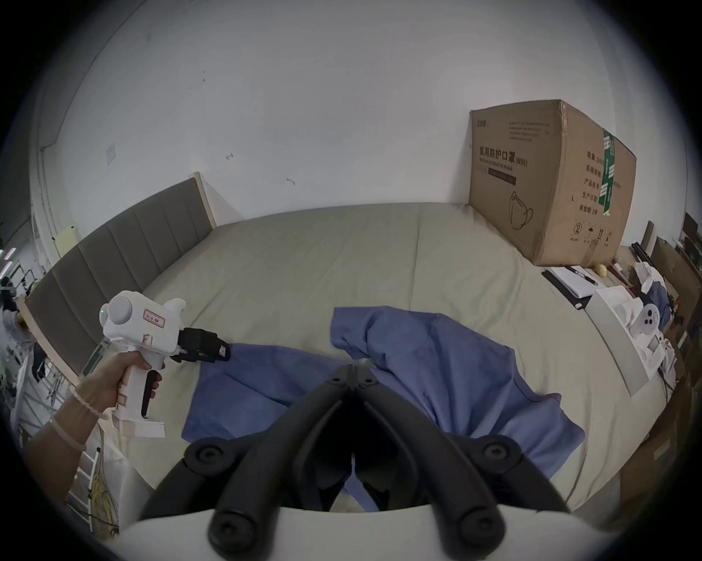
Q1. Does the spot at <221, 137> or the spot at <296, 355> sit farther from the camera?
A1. The spot at <221, 137>

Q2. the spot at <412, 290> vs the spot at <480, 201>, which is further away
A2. The spot at <480, 201>

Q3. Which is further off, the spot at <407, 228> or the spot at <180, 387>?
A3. The spot at <407, 228>

